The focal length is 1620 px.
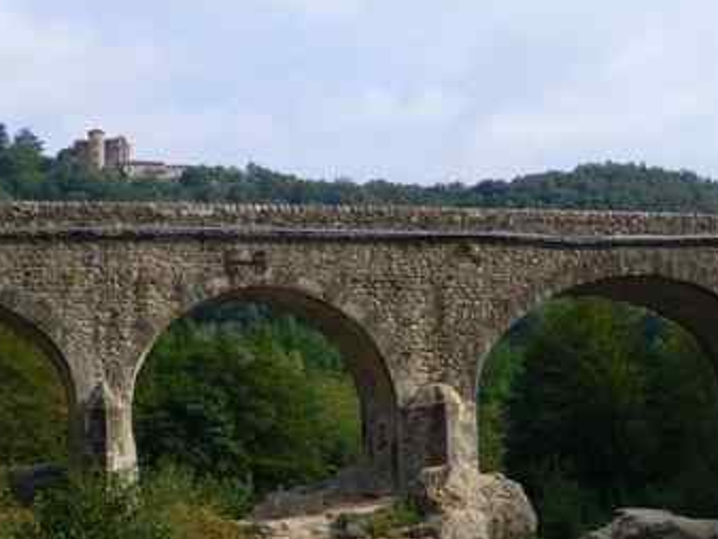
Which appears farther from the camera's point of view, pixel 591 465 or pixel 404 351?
pixel 591 465

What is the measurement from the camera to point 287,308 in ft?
92.7

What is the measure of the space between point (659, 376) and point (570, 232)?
18.8 m

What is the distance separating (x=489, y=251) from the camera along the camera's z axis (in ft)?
91.4

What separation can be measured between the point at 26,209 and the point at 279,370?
19.4 m

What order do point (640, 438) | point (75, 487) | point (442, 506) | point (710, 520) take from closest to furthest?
point (75, 487)
point (442, 506)
point (710, 520)
point (640, 438)

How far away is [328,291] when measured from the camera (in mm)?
26615

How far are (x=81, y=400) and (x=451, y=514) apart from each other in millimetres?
6036

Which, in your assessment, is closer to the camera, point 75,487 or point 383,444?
point 75,487

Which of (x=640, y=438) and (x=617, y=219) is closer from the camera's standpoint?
(x=617, y=219)

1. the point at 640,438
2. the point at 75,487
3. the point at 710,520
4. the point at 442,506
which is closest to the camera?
the point at 75,487

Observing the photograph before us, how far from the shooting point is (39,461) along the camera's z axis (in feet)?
148

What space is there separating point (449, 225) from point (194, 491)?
267 inches

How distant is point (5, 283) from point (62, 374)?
178 cm

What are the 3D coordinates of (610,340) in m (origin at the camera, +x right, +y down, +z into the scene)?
(7.22, 2.05, 46.63)

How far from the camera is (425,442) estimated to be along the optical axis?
1047 inches

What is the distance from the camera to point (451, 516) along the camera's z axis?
25.0 metres

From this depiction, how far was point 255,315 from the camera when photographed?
7832cm

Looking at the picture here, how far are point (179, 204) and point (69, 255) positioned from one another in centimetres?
213

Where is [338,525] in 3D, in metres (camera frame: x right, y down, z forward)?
(-0.31, 3.95, 24.84)

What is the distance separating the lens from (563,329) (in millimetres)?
46756

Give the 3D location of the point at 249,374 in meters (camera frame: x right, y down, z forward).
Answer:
(-2.93, 2.81, 43.28)

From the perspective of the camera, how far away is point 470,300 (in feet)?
90.4
